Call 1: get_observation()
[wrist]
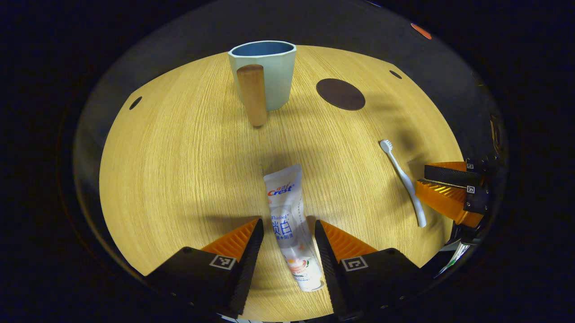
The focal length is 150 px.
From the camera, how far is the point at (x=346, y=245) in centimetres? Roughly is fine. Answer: 7 cm.
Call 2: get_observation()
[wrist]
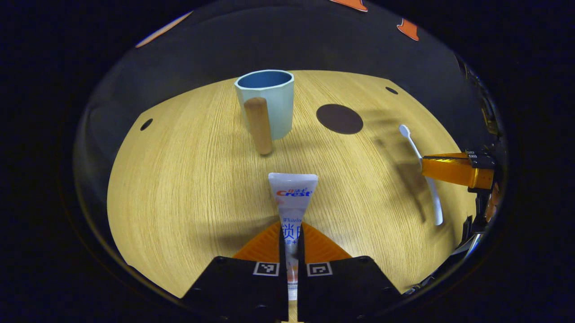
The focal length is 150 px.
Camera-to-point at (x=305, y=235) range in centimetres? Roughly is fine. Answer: 11 cm.
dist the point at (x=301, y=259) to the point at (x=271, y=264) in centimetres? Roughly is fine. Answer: 2 cm.
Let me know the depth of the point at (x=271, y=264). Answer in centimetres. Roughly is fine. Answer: 6 cm.
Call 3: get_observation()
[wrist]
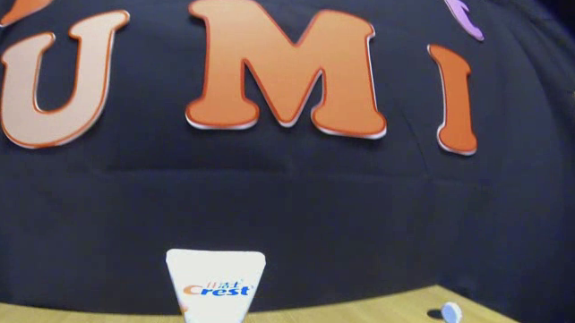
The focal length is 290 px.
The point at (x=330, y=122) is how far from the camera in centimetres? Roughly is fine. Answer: 55 cm.
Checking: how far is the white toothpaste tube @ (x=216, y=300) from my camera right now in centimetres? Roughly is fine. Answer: 11 cm.
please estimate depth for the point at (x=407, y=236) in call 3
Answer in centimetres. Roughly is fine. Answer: 61 cm.
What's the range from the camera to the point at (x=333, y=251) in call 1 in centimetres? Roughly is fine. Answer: 6 cm.
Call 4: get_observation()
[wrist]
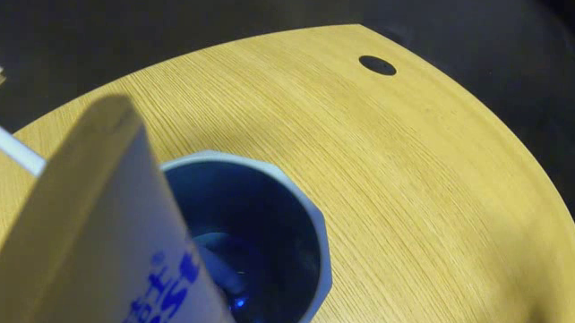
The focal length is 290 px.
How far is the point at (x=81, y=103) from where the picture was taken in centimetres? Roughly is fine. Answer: 27 cm.
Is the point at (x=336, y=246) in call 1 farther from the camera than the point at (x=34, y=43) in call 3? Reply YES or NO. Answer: NO.
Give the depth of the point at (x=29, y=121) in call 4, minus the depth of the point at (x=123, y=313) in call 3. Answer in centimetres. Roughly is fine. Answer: -21 cm.
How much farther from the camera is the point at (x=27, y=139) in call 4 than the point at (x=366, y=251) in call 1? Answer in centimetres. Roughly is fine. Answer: 17 cm.
